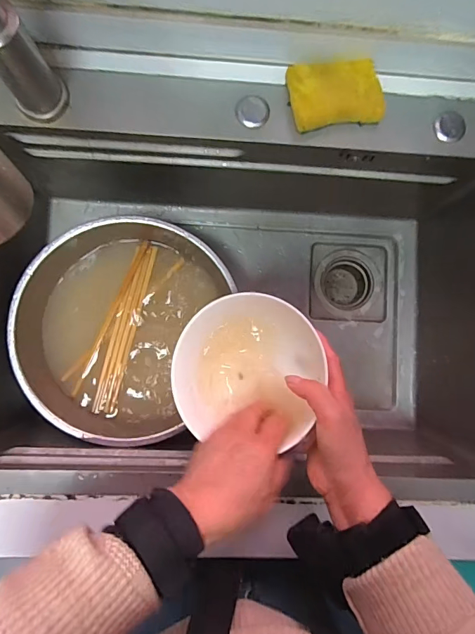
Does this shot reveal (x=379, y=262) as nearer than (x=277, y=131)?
No

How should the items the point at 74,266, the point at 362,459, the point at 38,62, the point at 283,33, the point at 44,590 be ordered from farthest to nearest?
the point at 74,266
the point at 283,33
the point at 38,62
the point at 362,459
the point at 44,590

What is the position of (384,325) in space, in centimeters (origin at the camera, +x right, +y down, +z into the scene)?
(23.9, 1.3, 65.3)

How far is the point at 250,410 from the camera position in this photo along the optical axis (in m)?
0.384

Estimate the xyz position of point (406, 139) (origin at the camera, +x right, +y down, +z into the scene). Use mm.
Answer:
(194, -203, 462)

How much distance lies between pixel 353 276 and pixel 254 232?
0.657 ft

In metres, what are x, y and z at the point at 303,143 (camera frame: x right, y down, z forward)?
(0.075, -0.196, 0.456)

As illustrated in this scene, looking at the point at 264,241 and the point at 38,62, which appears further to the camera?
the point at 264,241

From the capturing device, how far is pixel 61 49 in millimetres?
441

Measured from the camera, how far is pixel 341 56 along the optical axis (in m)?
0.428

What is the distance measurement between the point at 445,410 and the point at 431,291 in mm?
177

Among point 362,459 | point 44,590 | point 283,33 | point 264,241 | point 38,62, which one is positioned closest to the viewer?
point 44,590

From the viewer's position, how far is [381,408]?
651 mm

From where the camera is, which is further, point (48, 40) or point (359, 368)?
point (359, 368)

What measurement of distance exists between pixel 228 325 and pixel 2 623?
0.974 feet

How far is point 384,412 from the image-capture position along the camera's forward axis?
0.649 metres

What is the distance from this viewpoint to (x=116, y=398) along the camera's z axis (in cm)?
56.0

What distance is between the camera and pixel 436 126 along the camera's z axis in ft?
1.512

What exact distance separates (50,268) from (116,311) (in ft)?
0.334

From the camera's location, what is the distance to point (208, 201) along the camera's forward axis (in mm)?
652

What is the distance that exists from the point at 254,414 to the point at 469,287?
349mm

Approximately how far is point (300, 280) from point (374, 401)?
232 mm

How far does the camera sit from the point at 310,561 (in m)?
0.356
